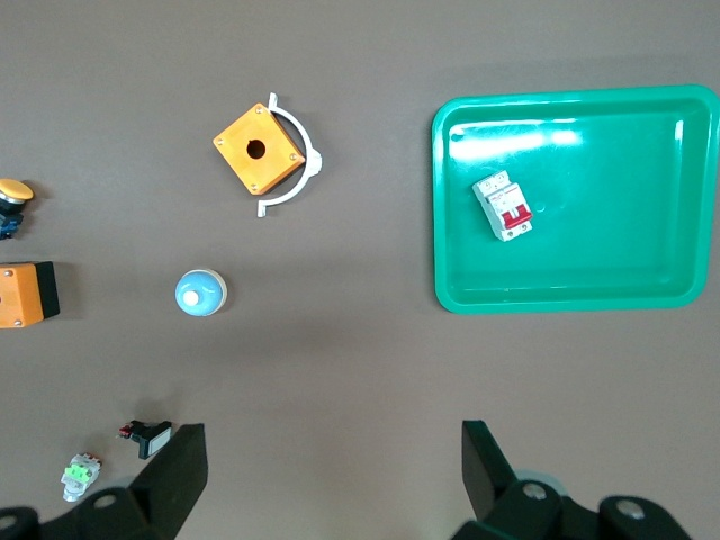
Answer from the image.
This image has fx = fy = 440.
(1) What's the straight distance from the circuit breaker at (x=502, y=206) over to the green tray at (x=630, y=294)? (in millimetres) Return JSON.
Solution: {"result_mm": 215}
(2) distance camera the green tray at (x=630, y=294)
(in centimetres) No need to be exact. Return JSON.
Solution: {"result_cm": 54}
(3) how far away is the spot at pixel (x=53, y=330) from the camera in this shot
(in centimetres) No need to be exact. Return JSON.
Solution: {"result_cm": 61}
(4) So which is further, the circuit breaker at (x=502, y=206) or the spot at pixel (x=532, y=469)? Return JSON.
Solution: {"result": "spot at pixel (x=532, y=469)"}
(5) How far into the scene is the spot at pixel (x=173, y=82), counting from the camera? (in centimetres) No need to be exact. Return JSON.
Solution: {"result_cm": 55}
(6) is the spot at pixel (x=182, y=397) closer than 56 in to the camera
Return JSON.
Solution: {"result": true}
